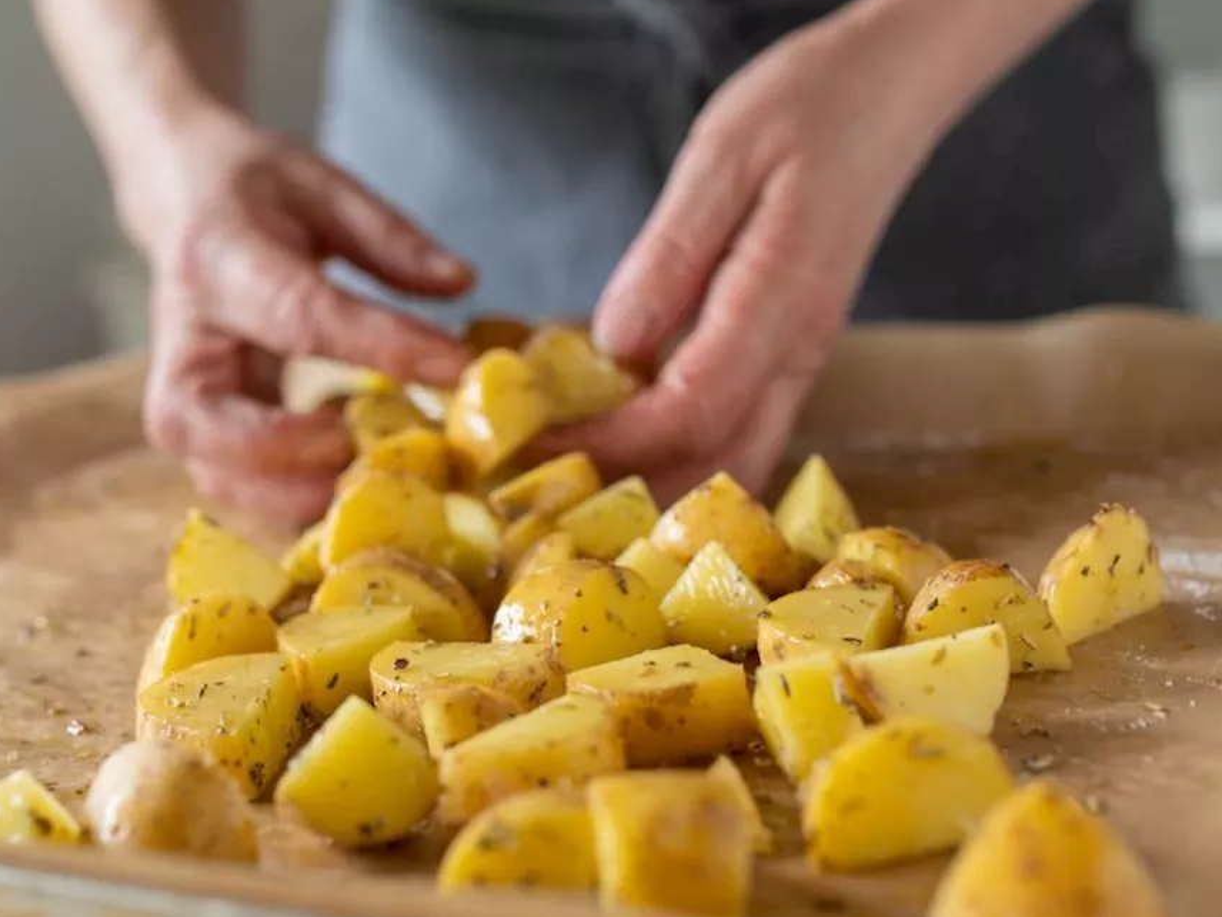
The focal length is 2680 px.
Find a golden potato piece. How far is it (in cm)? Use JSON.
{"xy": [1047, 894], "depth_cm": 40.8}
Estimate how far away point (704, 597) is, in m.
0.550
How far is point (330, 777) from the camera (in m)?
0.470
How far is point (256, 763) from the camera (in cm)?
49.9
